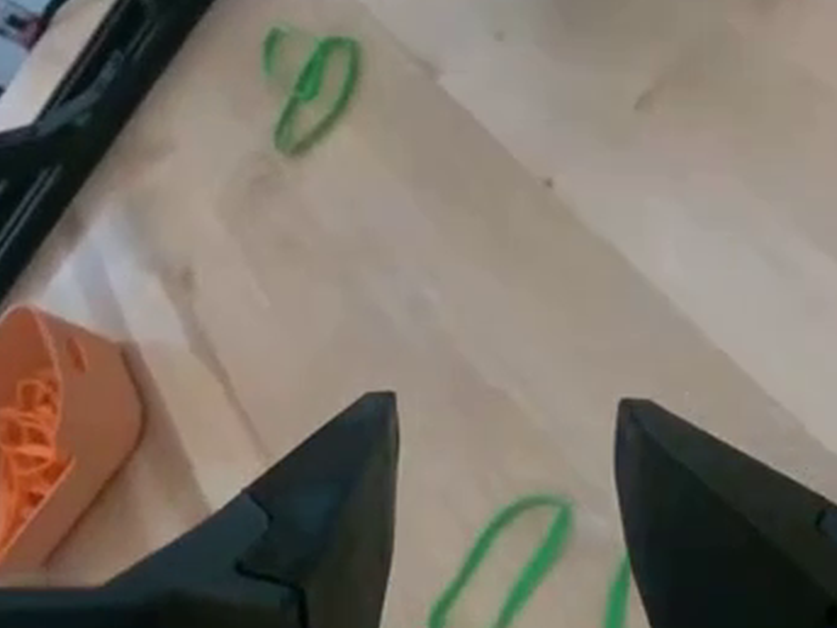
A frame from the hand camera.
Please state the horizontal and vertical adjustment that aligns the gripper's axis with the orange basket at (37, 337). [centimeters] Left 24.1 cm; down 12.9 cm.
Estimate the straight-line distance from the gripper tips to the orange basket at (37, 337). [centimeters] 42.0 cm.
